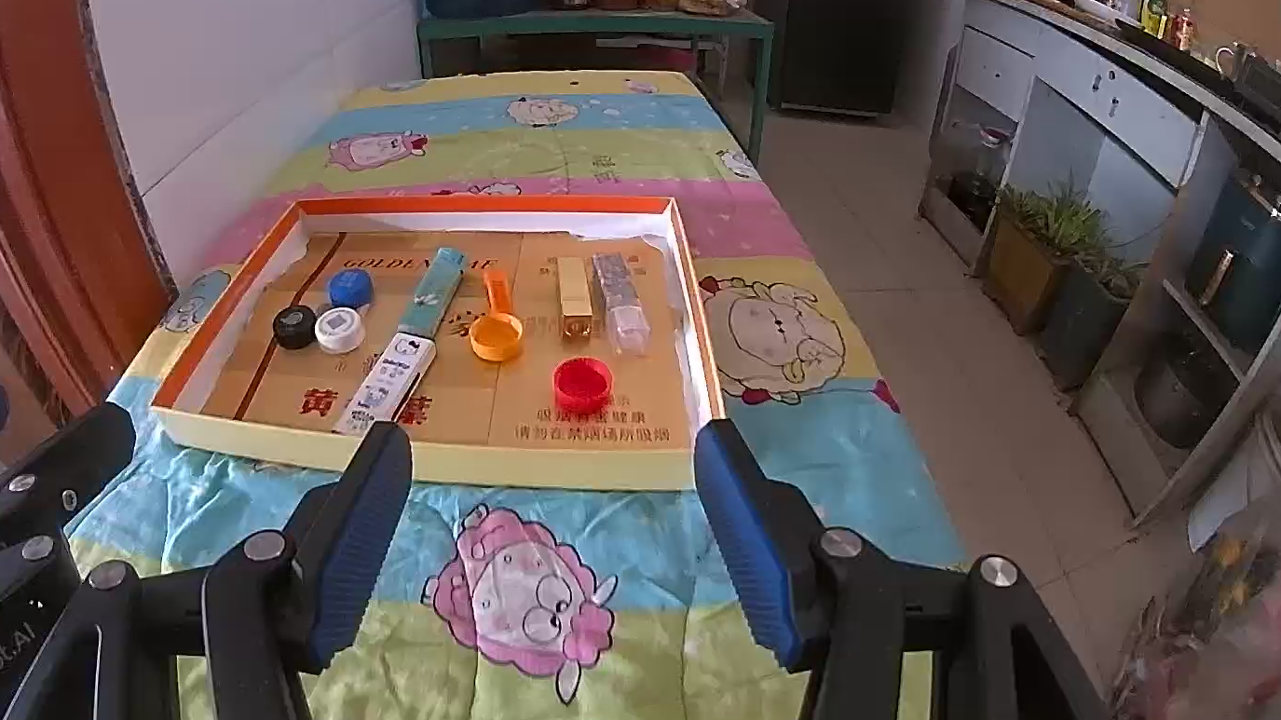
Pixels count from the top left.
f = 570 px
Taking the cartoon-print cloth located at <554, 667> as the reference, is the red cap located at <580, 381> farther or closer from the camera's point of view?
farther
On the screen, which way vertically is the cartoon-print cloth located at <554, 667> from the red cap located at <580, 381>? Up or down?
down
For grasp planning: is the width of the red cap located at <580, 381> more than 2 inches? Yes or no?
no
